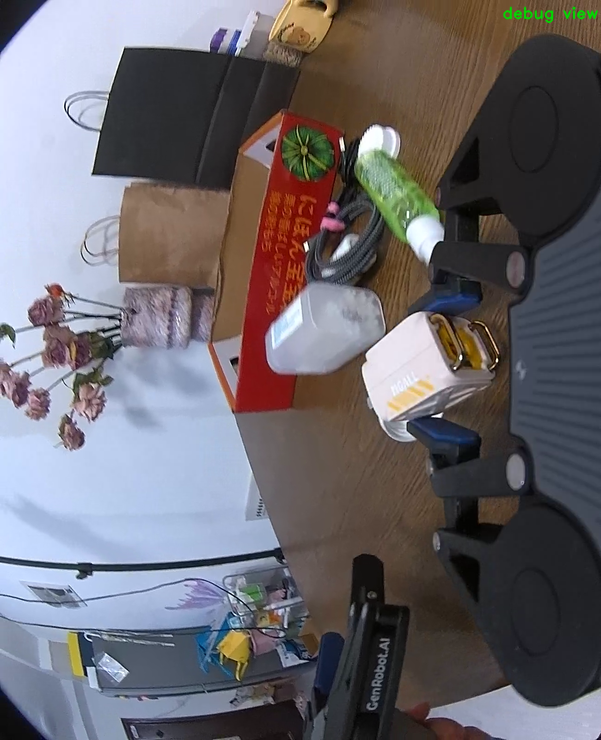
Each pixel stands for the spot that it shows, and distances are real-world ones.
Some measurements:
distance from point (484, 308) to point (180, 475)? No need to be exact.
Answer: Just about 113 cm.
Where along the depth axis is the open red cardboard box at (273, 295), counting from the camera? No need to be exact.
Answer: The open red cardboard box at (273, 295) sits about 35 cm away.
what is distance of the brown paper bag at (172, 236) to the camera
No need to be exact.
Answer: Estimated at 59 cm.
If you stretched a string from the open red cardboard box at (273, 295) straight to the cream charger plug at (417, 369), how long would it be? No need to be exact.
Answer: Around 26 cm.
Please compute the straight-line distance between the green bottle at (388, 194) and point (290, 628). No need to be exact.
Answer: Somewhere around 234 cm.
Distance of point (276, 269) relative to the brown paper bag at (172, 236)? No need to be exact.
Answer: Best guess: 40 cm.
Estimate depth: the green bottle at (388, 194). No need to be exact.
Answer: It's 20 cm away.
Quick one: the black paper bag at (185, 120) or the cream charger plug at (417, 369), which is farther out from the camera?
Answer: The black paper bag is further away.
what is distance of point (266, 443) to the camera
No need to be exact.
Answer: 51 cm or so.
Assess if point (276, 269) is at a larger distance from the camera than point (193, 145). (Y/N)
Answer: N
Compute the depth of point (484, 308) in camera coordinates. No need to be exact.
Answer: Roughly 17 cm from the viewpoint.
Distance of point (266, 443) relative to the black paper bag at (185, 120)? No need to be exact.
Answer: About 57 cm, straight-line.
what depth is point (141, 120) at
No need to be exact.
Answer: Point (141, 120) sits about 40 cm away.
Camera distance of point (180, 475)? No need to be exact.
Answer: 105 cm, roughly.
